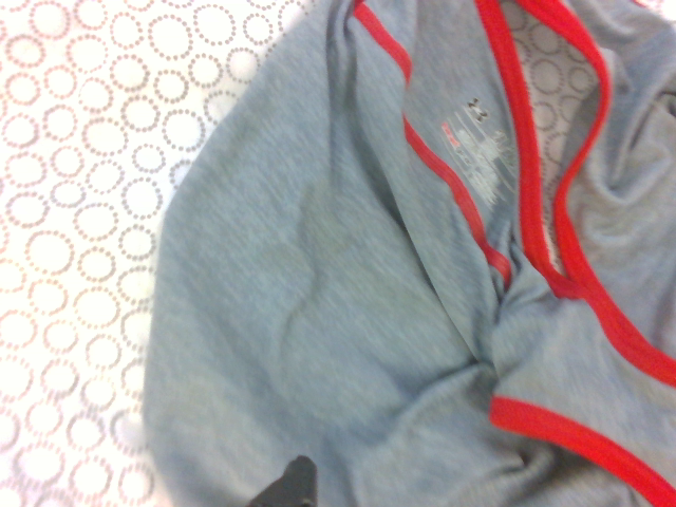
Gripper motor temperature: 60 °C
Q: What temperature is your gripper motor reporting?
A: 60 °C
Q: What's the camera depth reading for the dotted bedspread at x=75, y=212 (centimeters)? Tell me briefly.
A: Roughly 25.9cm from the viewpoint.
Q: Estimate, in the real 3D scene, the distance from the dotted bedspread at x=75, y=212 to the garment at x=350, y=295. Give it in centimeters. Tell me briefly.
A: Around 11.8cm, point to point.
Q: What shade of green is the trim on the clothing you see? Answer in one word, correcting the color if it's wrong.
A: Red
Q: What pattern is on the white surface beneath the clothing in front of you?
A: Rings made of small dots
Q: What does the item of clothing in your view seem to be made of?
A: It seems to be made of a soft, stretchy knit fabric.
